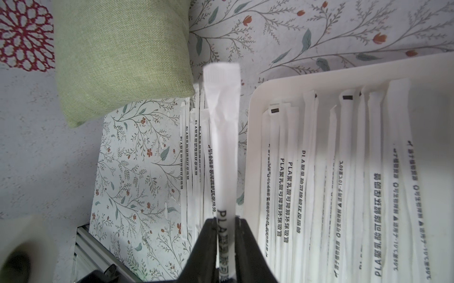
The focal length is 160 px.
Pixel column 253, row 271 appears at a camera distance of six centimetres.
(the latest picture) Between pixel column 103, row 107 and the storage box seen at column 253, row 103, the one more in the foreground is the storage box seen at column 253, row 103.
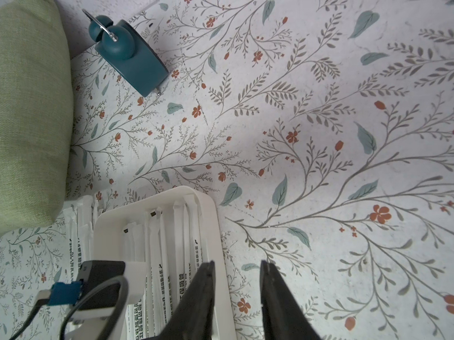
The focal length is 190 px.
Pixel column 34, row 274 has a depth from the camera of forty-two centimetres.
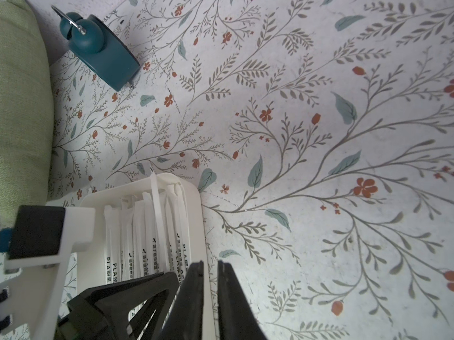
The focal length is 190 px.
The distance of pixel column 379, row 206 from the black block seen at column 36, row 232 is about twenty-five centimetres.
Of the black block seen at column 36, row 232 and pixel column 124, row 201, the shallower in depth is the black block seen at column 36, row 232.
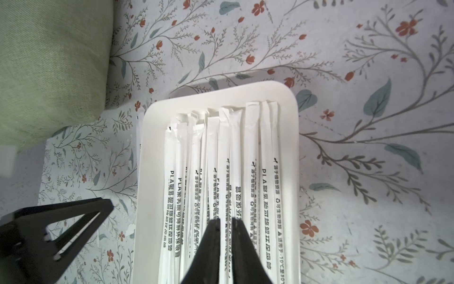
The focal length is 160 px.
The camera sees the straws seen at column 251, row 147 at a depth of eighteen centimetres.
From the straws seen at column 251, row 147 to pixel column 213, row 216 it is nine centimetres.
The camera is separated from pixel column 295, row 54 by seventeen centimetres.
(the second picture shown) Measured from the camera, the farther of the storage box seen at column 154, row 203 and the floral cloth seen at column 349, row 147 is the storage box.
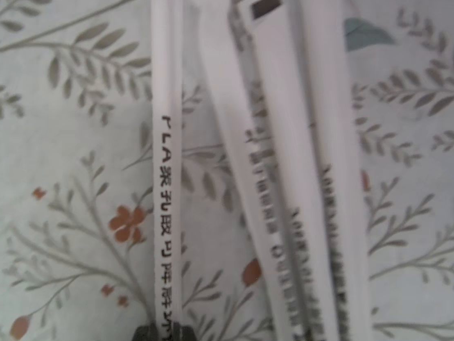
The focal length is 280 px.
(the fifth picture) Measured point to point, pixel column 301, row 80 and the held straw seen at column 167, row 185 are six centimetres apart.
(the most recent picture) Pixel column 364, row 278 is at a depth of eleven centimetres.
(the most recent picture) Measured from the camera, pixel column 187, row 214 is ten centimetres away.
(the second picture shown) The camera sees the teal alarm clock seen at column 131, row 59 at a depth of twenty-six centimetres.
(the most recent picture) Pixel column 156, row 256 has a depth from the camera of nine centimetres.
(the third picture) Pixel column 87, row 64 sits twenty-four centimetres from the camera.
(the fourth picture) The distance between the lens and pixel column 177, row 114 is twenty-one centimetres.
